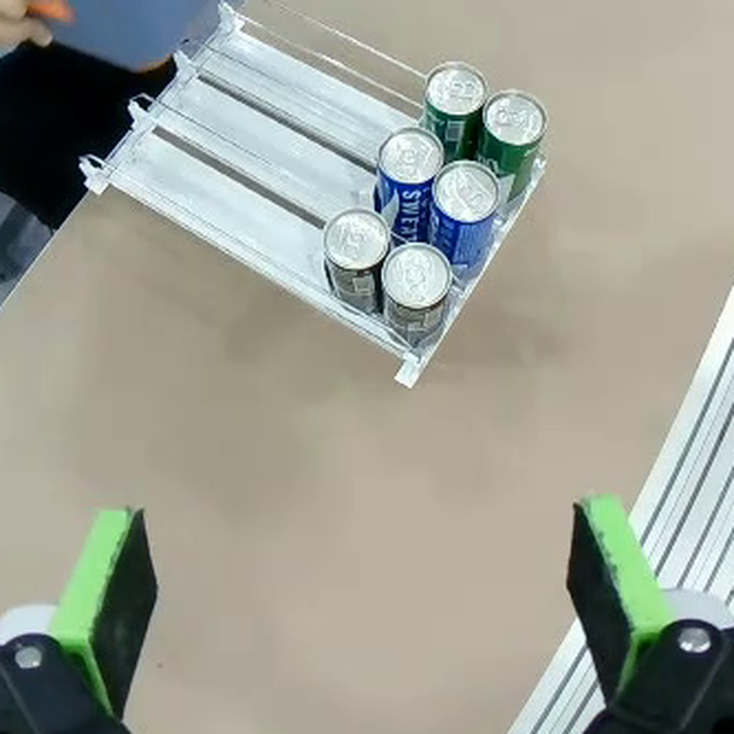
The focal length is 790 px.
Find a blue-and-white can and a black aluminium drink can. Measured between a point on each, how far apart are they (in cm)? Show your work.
Blue-and-white can: pixel (463, 188), depth ≈ 59.2 cm
Black aluminium drink can: pixel (355, 232), depth ≈ 60.2 cm
Offset in the image plane ≈ 8.8 cm
Depth offset = 60.2 - 59.2 = 1.0 cm
Total distance = sqrt(offset in the image plane^2 + depth offset^2) = sqrt(8.8^2 + 1.0^2) = 8.9 cm
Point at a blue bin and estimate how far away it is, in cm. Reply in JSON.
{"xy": [131, 20], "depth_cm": 53.6}
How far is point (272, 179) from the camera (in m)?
0.755
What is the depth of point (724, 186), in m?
0.748
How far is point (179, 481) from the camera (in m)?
0.660
